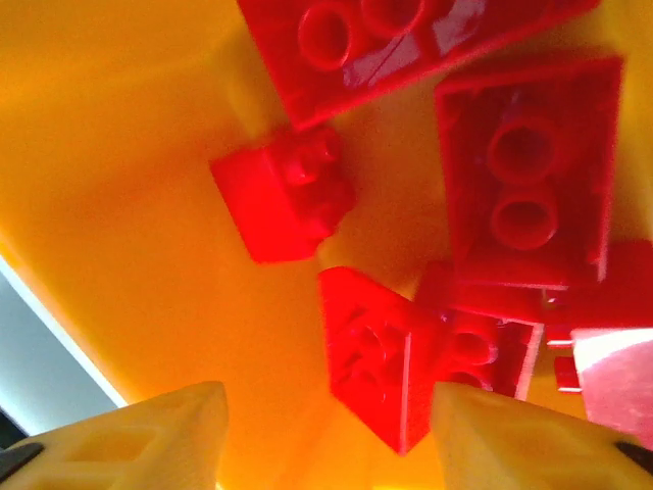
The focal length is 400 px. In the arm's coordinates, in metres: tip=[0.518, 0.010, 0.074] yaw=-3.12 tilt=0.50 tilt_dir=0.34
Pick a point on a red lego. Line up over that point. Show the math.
Red lego: at (287, 193)
Spot straight below the gripper: (370, 329)
Error right in the picture ≈ -0.027 m
Error up in the picture ≈ 0.035 m
Picture right, in the arm's axes = (cos(yaw), sin(yaw)) = (cos(-3.12), sin(-3.12)) = (-1.000, -0.022)
Picture up, in the arm's axes = (-sin(yaw), cos(yaw)) = (0.022, -1.000)
Move = error right · picture right + error up · picture up = -0.027 · (-1.000, -0.022) + 0.035 · (0.022, -1.000) = (0.028, -0.034) m
Goal = tip + move = (0.518, 0.010) + (0.028, -0.034) = (0.546, -0.024) m
Length of the move = √(0.028² + (-0.034)²) = 0.044 m
Lined up already (within 0.02 m)? 0.044 ≥ 0.02, so no
